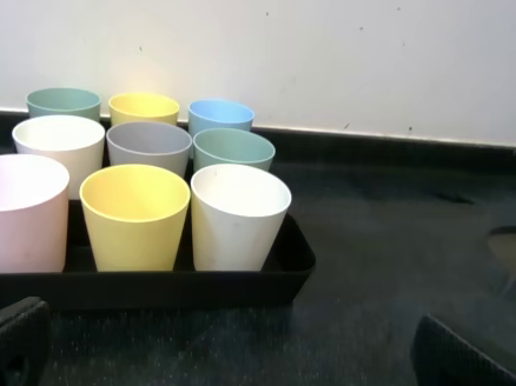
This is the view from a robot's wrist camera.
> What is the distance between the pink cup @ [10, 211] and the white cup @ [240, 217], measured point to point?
It's about 14.1cm.
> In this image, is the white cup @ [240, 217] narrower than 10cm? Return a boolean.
True
